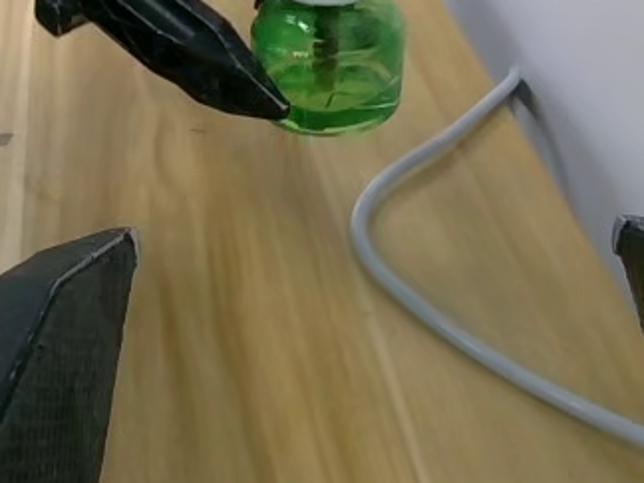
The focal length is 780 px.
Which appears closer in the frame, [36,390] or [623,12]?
[36,390]

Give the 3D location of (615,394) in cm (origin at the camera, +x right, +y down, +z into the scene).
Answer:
(10.8, 5.6, 29.5)

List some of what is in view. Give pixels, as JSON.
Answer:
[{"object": "grey cable", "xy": [466, 342]}]

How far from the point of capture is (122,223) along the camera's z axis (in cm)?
35.6

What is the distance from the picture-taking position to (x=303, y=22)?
207 millimetres

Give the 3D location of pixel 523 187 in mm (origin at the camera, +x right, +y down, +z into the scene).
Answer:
(94, -25, 362)

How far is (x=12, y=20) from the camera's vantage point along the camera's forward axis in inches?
18.09

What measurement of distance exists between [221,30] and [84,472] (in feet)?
0.498

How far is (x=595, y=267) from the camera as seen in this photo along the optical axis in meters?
0.332

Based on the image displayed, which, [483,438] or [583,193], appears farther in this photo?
[583,193]

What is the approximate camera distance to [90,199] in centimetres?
36.7

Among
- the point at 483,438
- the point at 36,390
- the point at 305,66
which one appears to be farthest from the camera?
the point at 483,438

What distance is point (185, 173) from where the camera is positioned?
0.375 metres

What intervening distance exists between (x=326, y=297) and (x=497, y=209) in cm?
9.0

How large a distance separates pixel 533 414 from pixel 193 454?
12.4 cm

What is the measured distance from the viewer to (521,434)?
0.286 meters

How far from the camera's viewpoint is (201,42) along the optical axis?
8.23 inches

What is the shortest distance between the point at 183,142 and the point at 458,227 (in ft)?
0.470
